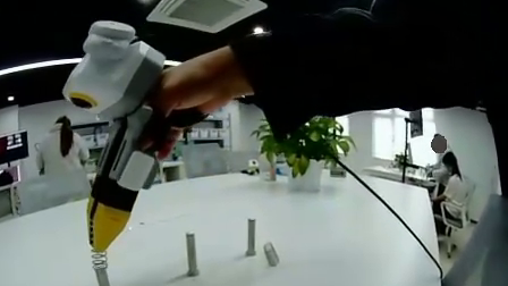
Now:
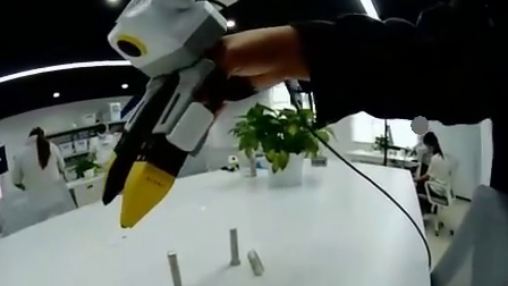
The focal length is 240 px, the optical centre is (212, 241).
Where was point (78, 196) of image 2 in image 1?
hidden
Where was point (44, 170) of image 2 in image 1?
[65, 159]
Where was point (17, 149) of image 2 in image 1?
[39, 136]
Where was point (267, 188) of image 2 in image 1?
[286, 192]
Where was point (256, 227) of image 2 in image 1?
[273, 225]
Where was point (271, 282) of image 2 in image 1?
[285, 273]
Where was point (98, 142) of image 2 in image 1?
hidden
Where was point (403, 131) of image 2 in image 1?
[422, 149]
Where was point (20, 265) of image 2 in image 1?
[35, 241]
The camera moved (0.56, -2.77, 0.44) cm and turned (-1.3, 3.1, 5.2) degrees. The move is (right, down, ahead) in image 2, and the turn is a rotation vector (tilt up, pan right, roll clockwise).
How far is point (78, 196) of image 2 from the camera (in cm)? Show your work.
Match in image 1: hidden, so can't triangulate
Estimated depth ~ 248.2 cm
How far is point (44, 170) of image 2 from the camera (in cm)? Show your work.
Match in image 1: (65, 159)
Lens distortion: too large to triangulate
Estimated depth ~ 180.9 cm
